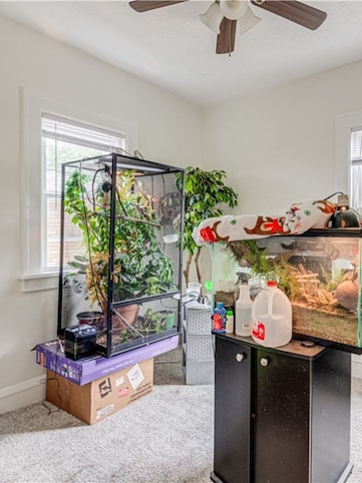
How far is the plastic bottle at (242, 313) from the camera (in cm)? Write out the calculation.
Opposite edges: (245, 282), (242, 336)
Actual size ≈ 25.1 cm
Apparent size = sqrt((245 - 242)^2 + (336 - 282)^2) = 54 px
Focal length ≈ 320 px
Depth = focal length * actual size / apparent size = 320 * 25.1 / 54 = 148.7 cm
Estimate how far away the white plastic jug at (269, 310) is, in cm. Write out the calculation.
Opposite edges: (272, 280), (271, 347)
Actual size ≈ 28.6 cm
Apparent size = sqrt((272 - 271)^2 + (347 - 280)^2) = 67 px
Depth = focal length * actual size / apparent size = 320 * 28.6 / 67 = 136.6 cm
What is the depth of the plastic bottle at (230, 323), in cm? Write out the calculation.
Opposite edges: (229, 309), (229, 333)
Actual size ≈ 11.7 cm
Apparent size = 333 - 309 = 24 px
Depth = focal length * actual size / apparent size = 320 * 11.7 / 24 = 156.0 cm
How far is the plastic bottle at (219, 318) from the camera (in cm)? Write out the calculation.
Opposite edges: (219, 302), (218, 332)
Actual size ≈ 14.5 cm
Apparent size = sqrt((219 - 218)^2 + (332 - 302)^2) = 30 px
Depth = focal length * actual size / apparent size = 320 * 14.5 / 30 = 154.7 cm
